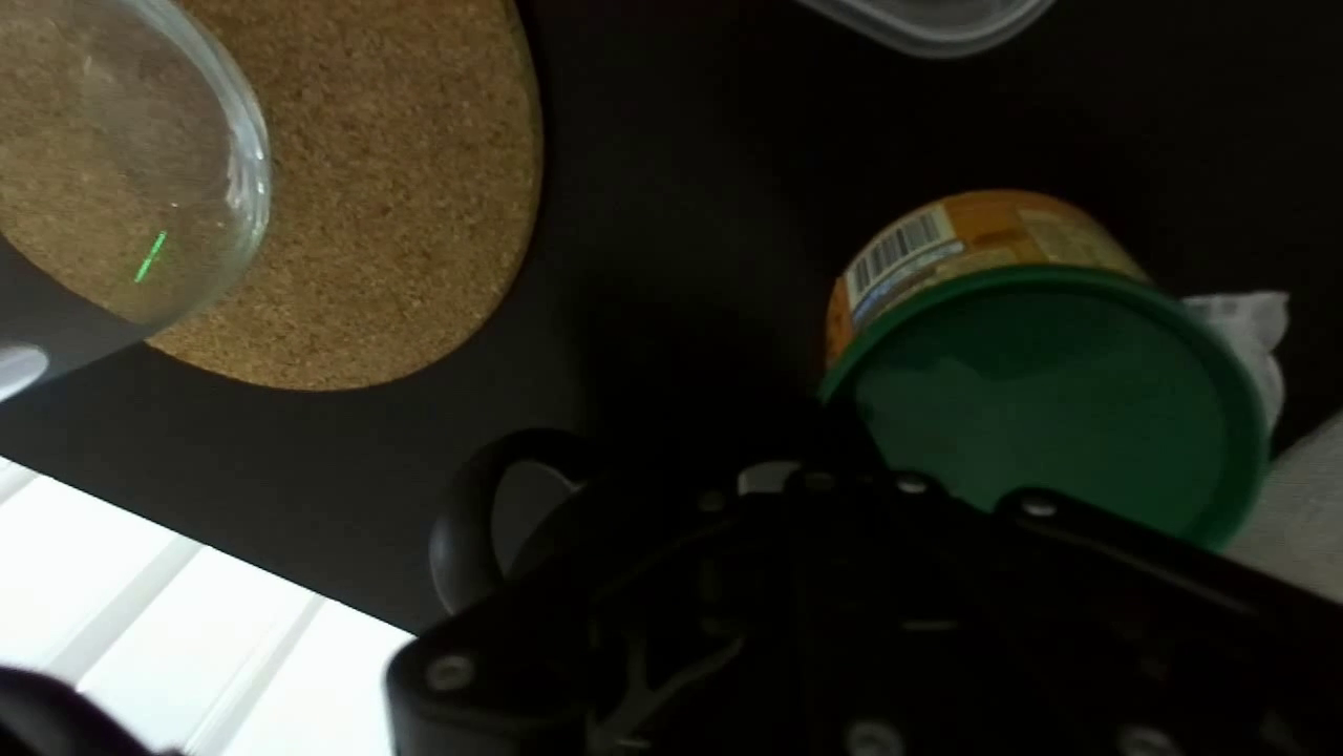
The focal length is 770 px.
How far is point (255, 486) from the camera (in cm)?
30.0
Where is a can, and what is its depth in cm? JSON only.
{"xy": [992, 233], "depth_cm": 17.2}
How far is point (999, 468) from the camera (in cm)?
17.4
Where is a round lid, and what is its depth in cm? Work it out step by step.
Pixel: (1049, 390)
Opposite edges: (841, 357), (1263, 426)
Apparent size = √((1263 - 841)² + (426 - 357)²) = 428 px
True size ≈ 8.2 cm
Distance from the camera = focal length · true size / apparent size = 770 · 8.2 / 428 = 14.8 cm
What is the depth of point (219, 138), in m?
0.21
